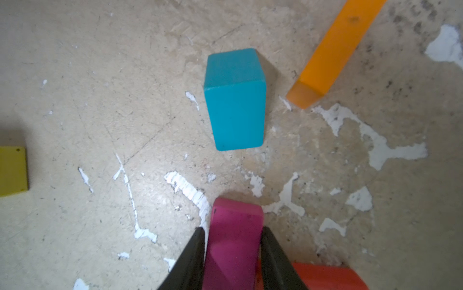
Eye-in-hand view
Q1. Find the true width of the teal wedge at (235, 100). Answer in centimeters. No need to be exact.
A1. I'd say 3 centimeters.

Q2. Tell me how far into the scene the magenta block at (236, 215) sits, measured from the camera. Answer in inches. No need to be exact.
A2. Somewhere near 3 inches.

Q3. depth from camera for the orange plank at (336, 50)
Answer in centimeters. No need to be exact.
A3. 7 centimeters.

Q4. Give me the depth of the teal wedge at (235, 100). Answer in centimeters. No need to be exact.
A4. Its depth is about 8 centimeters.

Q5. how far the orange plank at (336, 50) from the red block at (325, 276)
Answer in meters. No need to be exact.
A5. Roughly 0.11 meters in a straight line.

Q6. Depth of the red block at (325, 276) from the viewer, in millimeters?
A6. Somewhere near 90 millimeters.

